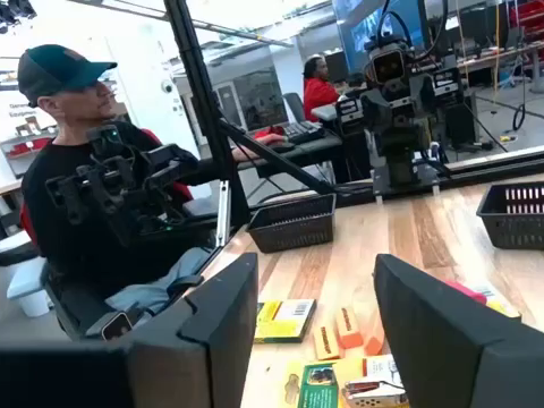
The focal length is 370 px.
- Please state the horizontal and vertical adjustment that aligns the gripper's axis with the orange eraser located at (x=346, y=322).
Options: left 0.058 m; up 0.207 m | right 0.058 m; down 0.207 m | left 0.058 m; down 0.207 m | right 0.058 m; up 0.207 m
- right 0.058 m; down 0.207 m
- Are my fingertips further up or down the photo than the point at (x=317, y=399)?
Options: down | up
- up
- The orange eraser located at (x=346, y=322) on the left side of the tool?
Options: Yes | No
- No
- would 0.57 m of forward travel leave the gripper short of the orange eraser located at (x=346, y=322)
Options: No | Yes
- No
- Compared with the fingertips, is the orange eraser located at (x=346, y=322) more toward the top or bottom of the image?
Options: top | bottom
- bottom
